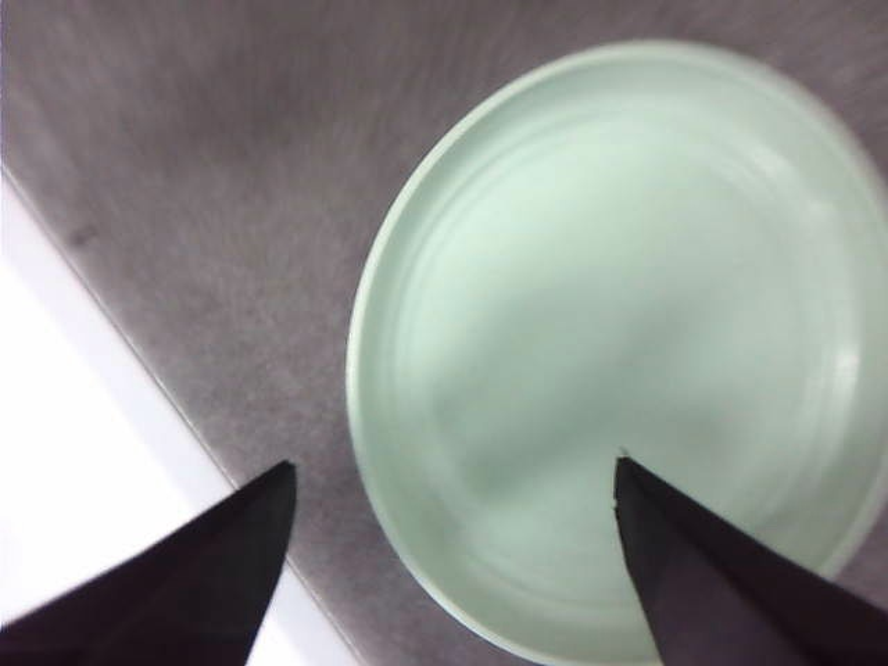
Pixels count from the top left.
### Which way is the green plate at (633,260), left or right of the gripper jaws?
I'd say right.

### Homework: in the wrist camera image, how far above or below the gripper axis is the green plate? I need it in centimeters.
Should be 1.4 cm up.

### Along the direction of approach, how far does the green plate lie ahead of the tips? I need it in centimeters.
11.9 cm more.

